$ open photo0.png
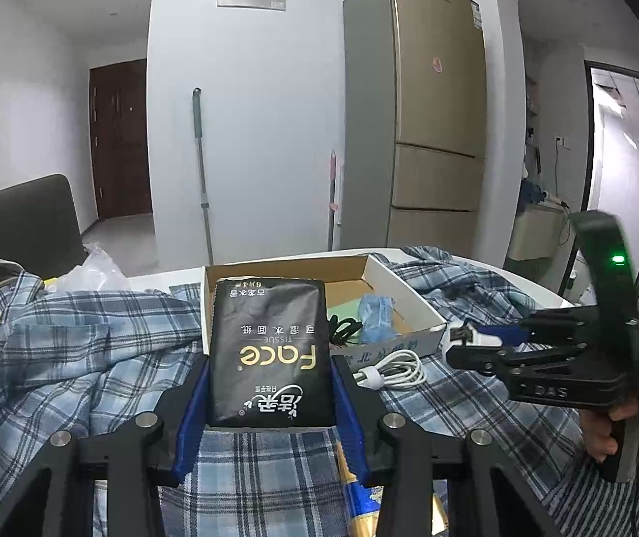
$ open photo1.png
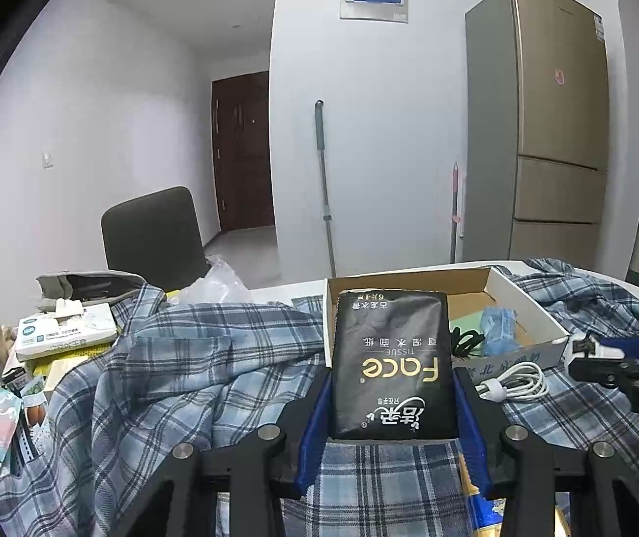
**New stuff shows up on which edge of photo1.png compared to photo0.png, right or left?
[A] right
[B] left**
[B] left

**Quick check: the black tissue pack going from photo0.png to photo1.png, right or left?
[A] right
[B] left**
[A] right

